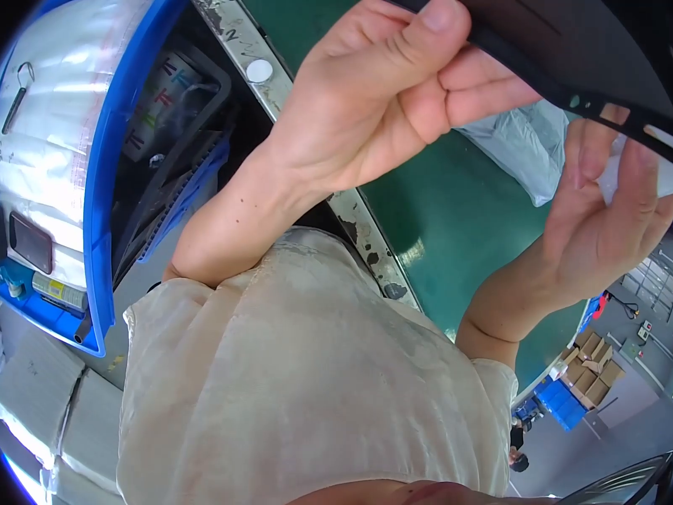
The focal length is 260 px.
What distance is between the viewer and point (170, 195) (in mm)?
546

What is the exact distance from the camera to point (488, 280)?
0.817ft

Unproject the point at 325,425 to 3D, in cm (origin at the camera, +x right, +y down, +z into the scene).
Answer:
(-0.9, 11.3, 14.3)

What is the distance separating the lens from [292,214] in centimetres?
16.7

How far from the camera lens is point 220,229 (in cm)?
18.1

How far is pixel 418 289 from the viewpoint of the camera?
45.8cm

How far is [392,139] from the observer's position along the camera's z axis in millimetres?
109

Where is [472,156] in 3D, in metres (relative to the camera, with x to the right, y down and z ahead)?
(0.214, -0.154, 0.349)

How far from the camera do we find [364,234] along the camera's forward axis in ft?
1.163

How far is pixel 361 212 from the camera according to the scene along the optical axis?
1.107ft

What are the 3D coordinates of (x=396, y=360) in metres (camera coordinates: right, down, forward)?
(0.053, 0.097, 0.213)

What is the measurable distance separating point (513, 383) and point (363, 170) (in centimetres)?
29.3

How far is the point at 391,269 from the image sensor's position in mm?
394
